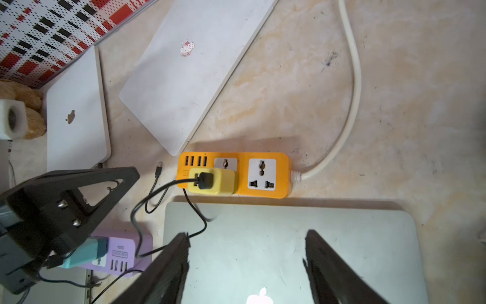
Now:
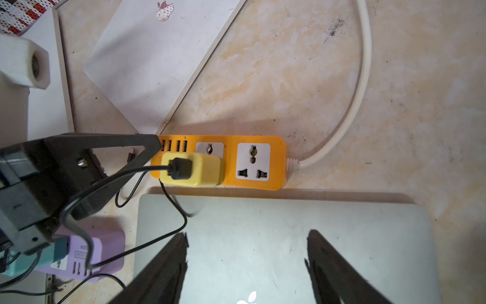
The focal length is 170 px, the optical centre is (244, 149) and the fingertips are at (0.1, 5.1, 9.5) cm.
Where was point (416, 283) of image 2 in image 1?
[405, 281]
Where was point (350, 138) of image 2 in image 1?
[346, 153]
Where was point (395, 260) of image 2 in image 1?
[385, 260]
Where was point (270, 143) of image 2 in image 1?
[276, 158]
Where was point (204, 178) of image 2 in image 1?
[222, 189]
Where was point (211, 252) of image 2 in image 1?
[227, 252]
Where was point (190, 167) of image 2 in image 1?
[212, 179]
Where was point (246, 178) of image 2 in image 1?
[256, 188]
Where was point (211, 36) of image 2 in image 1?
[226, 68]
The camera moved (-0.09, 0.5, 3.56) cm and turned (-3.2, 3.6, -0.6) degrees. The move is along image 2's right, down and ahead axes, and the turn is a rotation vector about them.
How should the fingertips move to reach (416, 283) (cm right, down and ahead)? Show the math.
Same point in image 1: (405, 281)
Lens distortion: small
Without the rotation = (405, 281) rotated by (3.2, -3.6, 0.6) degrees = (379, 261)
Disparity in x = 379 − 416 = -37 px
Pixels from centre = 379 − 244 = 135 px
Depth = (focal length × move right − pixels from centre × move ahead) / disparity = (170 × (-0.09) − 135 × 3.56) / (-37) = (-15.3 − 480.6) / (-37) = -495.9 / (-37) = 13.4 cm
Right of the camera ≈ 13.6 cm
Down from the camera ≈ 9.9 cm
Offset = (right, down, depth) − fingertips = (13.6, 9.9, 13.4) − (0.1, 5.1, 9.5) = (13.5, 4.8, 3.9) cm
Between the fingers? no
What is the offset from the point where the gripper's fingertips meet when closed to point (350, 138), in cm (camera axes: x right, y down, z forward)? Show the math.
Same point in image 1: (346, 153)
Lens distortion: small
Without the rotation = (346, 153) rotated by (3.2, -3.6, 0.6) degrees = (332, 145)
Disparity in x = 332 − 350 = -18 px
Pixels from centre = 332 − 244 = 88 px
Depth = (focal length × move right − pixels from centre × move ahead) / disparity = (170 × (-0.09) − 88 × 3.56) / (-18) = (-15.3 − 313.28) / (-18) = -328.58 / (-18) = 18.3 cm
Right of the camera = (x − centre x) × depth / focal length = (350 − 244) × 18.3 / 170 = 11.4 cm
Down from the camera = (y − centre y) × depth / focal length = (138 − 149) × 18.3 / 170 = -1.2 cm
Offset = (right, down, depth) − fingertips = (11.4, -1.2, 18.3) − (0.1, 5.1, 9.5) = (11.3, -6.3, 8.8) cm
Between the fingers? no
